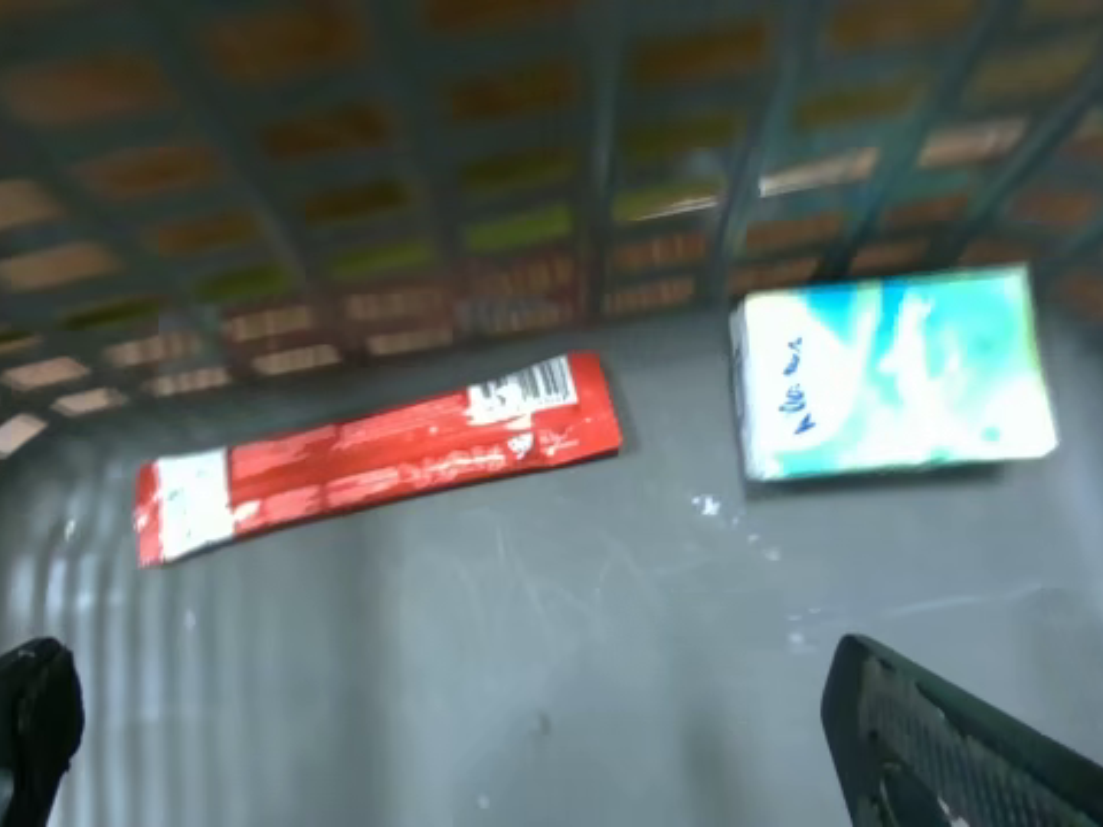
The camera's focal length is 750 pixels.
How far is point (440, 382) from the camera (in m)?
0.241
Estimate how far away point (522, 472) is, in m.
0.236
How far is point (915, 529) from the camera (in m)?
0.218
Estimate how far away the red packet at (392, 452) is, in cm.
24.3
